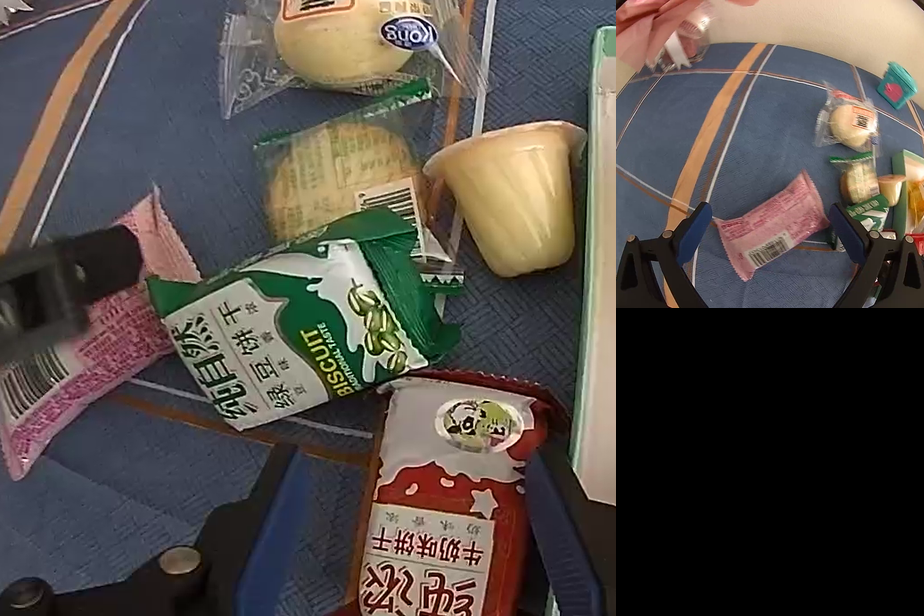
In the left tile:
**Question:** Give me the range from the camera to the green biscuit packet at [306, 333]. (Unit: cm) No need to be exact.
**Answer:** The camera is 14 cm from the green biscuit packet at [306, 333].

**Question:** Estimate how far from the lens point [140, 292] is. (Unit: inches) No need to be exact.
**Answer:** Point [140, 292] sits about 7 in away.

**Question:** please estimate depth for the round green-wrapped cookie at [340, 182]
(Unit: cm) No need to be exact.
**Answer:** Around 17 cm.

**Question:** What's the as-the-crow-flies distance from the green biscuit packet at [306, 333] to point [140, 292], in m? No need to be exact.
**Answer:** Around 0.06 m.

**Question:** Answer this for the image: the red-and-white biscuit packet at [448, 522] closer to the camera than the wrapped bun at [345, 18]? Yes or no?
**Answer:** Yes.

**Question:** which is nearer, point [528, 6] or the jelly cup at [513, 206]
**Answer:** The jelly cup at [513, 206] is nearer.

